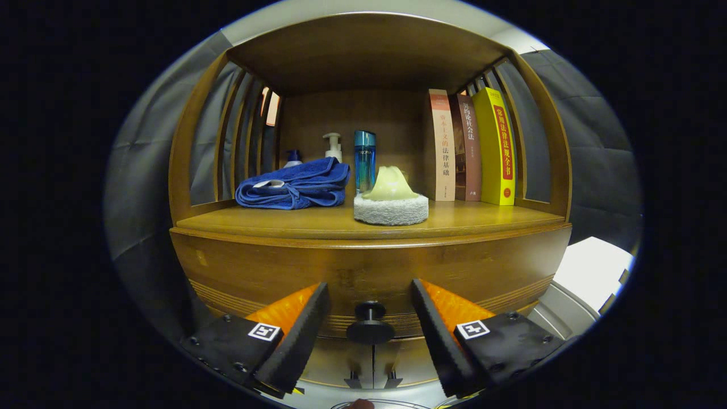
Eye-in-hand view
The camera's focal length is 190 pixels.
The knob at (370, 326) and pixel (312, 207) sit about 23.7 cm from each other.
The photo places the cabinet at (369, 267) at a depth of 14.6 cm.
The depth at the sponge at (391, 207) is 18.5 cm.
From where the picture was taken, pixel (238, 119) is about 29.2 cm away.
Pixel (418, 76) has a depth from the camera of 39.5 cm.
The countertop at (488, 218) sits 19.4 cm from the camera.
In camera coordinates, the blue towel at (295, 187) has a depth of 27.4 cm.
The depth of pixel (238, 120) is 29.5 cm.
